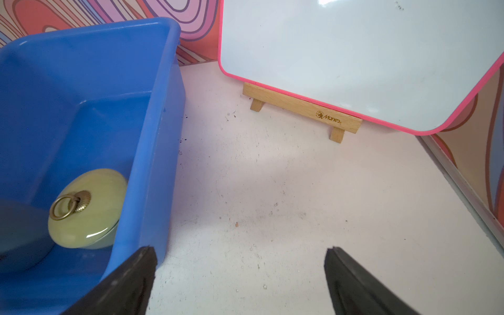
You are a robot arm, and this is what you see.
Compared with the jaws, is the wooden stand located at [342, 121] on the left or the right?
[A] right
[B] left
A
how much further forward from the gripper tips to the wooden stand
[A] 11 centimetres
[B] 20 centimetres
B
